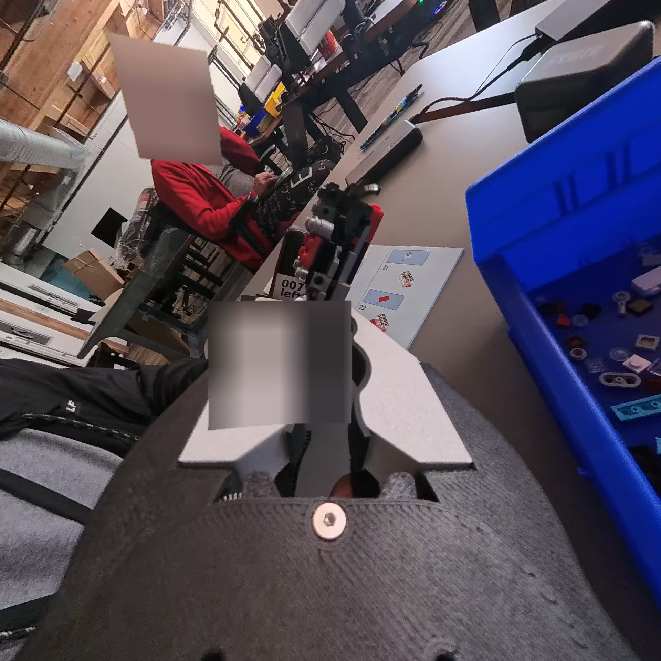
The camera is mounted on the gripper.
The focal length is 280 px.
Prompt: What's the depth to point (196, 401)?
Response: The depth is 7.9 centimeters.

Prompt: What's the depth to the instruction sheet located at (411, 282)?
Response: The depth is 29.9 centimeters.

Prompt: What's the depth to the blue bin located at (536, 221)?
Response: The depth is 17.4 centimeters.

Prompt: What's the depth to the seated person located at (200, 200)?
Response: The depth is 121.5 centimeters.

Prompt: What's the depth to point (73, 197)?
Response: The depth is 497.5 centimeters.

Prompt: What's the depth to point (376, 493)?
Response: The depth is 20.9 centimeters.

